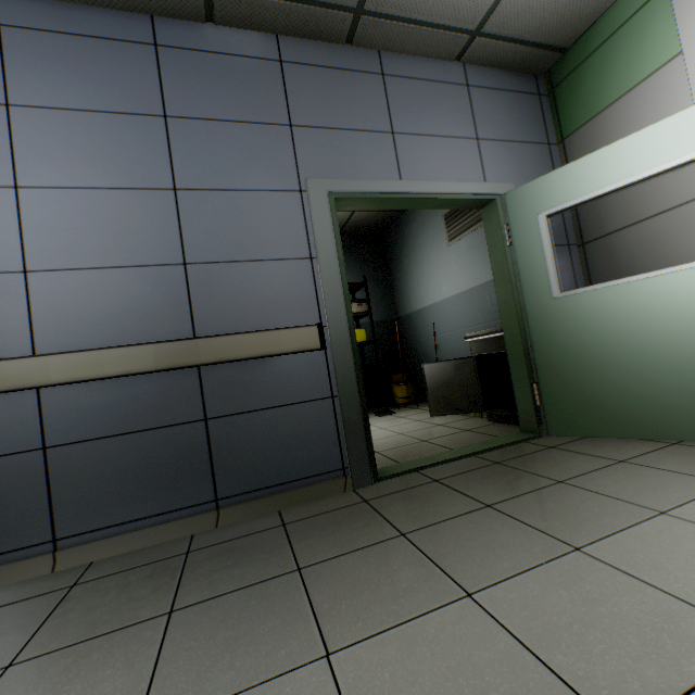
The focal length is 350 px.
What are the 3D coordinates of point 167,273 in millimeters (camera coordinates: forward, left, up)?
(2150, 1112, 460)

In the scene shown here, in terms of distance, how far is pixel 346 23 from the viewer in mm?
2525

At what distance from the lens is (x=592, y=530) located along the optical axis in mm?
1444

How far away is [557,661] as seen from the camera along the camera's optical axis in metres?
0.89

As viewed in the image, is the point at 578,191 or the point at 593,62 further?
the point at 593,62

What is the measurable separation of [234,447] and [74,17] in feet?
9.25

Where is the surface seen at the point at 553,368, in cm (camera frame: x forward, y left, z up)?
(273, -162, -17)

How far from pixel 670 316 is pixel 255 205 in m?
2.80

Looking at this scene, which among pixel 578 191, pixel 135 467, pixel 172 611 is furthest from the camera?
pixel 578 191

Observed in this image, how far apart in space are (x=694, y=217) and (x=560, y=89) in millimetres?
1717

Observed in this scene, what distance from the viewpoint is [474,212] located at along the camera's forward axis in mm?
4371

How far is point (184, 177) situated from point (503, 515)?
106 inches

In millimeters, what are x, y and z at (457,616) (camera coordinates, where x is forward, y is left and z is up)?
(1093, -347, -845)

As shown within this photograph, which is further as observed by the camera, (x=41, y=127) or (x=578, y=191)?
(x=578, y=191)

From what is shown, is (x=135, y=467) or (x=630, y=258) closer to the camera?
(x=135, y=467)

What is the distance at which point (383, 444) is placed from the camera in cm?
349

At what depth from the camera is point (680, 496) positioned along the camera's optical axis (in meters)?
1.60

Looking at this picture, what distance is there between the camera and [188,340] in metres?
2.09

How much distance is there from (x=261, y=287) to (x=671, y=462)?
2.68 metres

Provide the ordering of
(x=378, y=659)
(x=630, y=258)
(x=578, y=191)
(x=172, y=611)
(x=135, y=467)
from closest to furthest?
(x=378, y=659) → (x=172, y=611) → (x=135, y=467) → (x=578, y=191) → (x=630, y=258)

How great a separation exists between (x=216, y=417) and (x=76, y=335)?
904 mm

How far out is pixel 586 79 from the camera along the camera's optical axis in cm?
297

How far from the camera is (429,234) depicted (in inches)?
211
